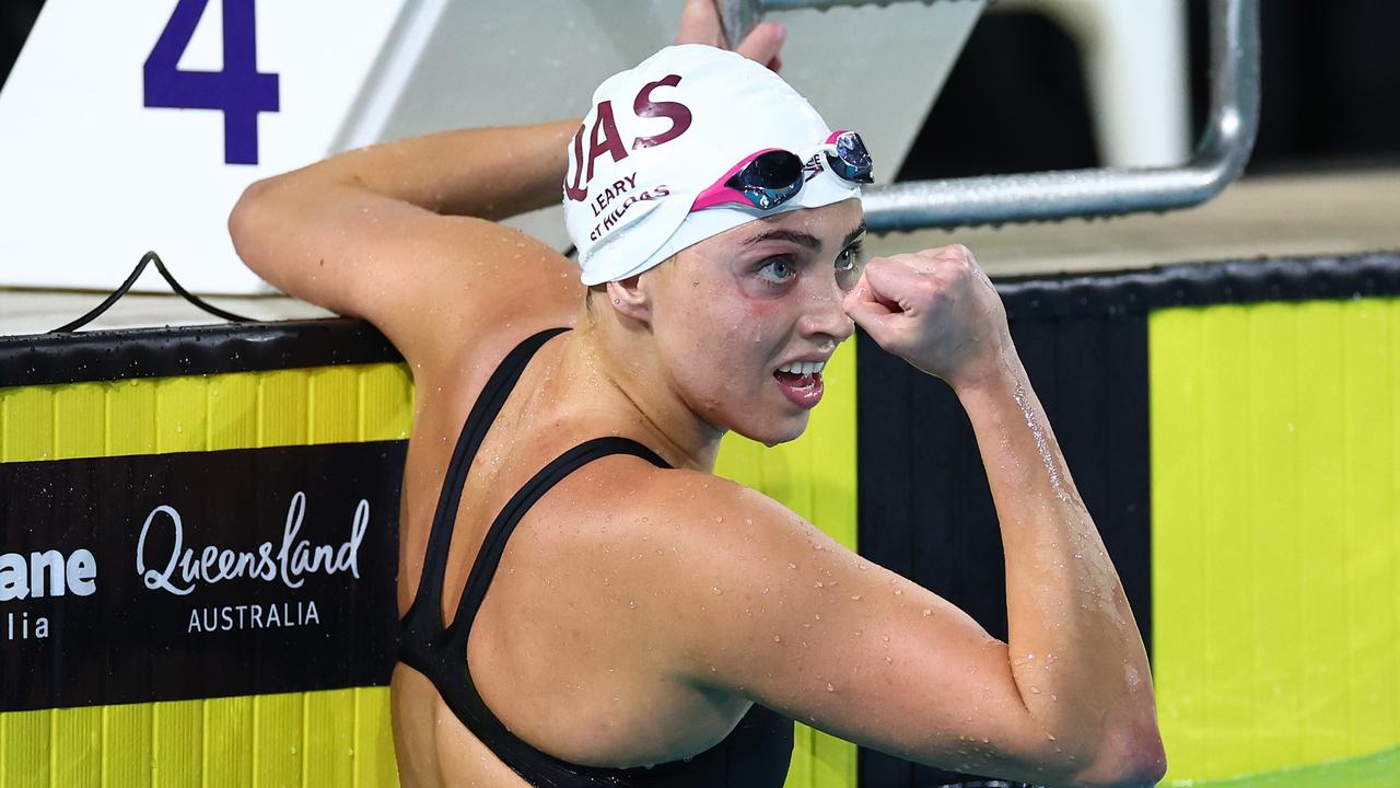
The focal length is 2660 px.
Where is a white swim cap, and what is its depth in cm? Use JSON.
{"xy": [679, 155], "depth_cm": 204.8}
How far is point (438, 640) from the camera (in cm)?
217.8
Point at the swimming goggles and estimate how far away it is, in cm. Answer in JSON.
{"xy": [788, 173], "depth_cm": 201.0}
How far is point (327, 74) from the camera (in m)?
2.719
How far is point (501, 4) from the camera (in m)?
2.685
